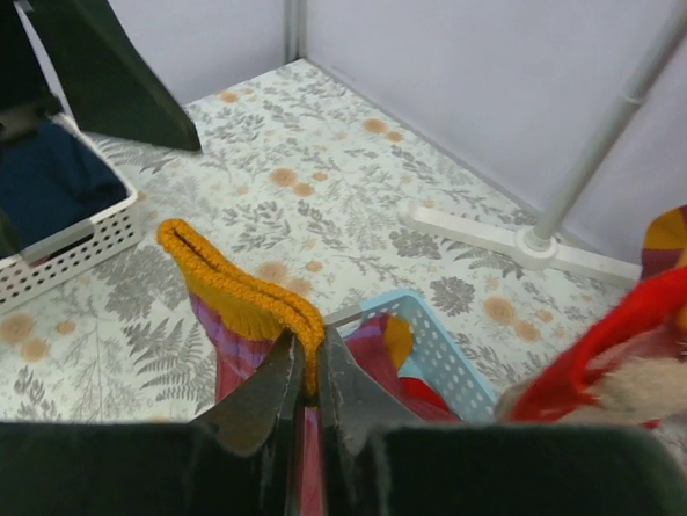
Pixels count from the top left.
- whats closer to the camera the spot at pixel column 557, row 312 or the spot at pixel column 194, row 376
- The spot at pixel column 194, row 376.
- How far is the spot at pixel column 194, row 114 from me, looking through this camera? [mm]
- 826 millimetres.
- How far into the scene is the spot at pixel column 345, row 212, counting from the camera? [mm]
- 717 millimetres.
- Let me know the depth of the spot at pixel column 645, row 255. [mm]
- 537 millimetres.
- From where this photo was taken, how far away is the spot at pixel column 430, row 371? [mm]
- 544 millimetres.
